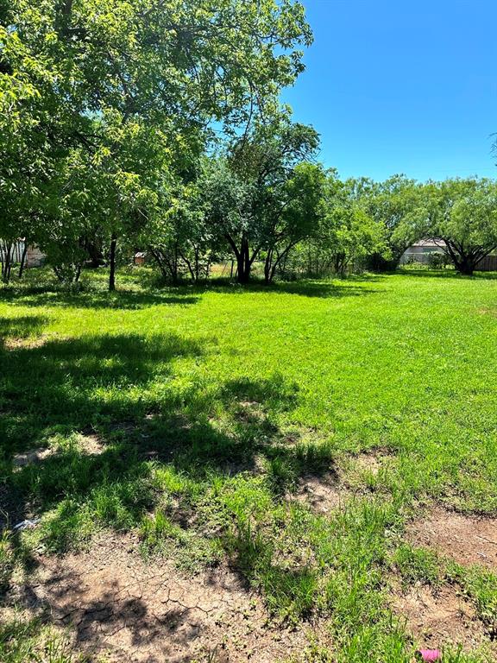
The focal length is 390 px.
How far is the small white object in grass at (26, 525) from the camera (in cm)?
225.8
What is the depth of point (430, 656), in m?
1.613
